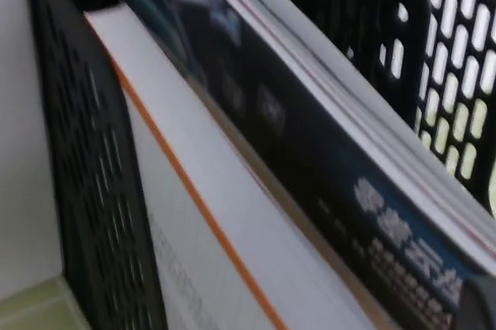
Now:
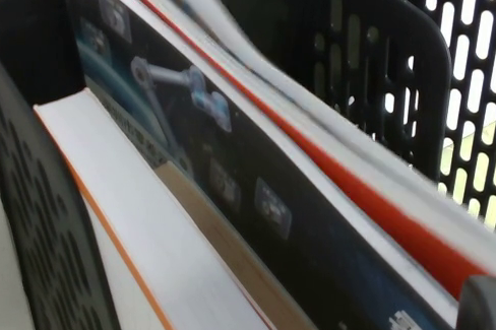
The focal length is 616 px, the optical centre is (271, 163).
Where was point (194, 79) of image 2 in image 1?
[213, 1]
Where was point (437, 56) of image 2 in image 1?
[421, 6]
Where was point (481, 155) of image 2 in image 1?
[461, 106]
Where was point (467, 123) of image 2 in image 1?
[450, 74]
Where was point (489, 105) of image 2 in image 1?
[470, 58]
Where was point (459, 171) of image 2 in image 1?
[442, 120]
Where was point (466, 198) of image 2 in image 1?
[446, 147]
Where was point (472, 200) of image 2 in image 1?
[451, 148]
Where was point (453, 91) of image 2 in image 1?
[439, 44]
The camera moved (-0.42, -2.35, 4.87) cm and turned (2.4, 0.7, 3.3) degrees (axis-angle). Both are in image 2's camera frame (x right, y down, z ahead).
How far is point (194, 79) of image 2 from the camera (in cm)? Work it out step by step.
Same point in image 1: (213, 1)
Lens distortion: small
With the camera's turn undone = (213, 1) rotated by (-2.4, -0.7, -3.3) degrees = (198, 32)
Parallax in y = 32 - 79 = -47 px
Pixels from centre = 32 - 163 = -131 px
Depth = (focal length × move down - pixels from centre × move ahead) / parallax = (616 × (-2.35) - (-131) × 4.87) / (-47) = (-1447.6 - (-637.97)) / (-47) = -809.63 / (-47) = 17.2 cm
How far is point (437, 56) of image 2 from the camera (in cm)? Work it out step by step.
Same point in image 1: (421, 6)
Lens distortion: small
With the camera's turn undone = (421, 6) rotated by (-2.4, -0.7, -3.3) degrees = (403, 26)
Parallax in x = 403 - 437 = -34 px
Pixels from centre = 403 - 271 = 132 px
Depth = (focal length × move right - pixels from centre × move ahead) / parallax = (616 × (-0.42) - 132 × 4.87) / (-34) = (-258.72 - 642.84) / (-34) = -901.56 / (-34) = 26.5 cm
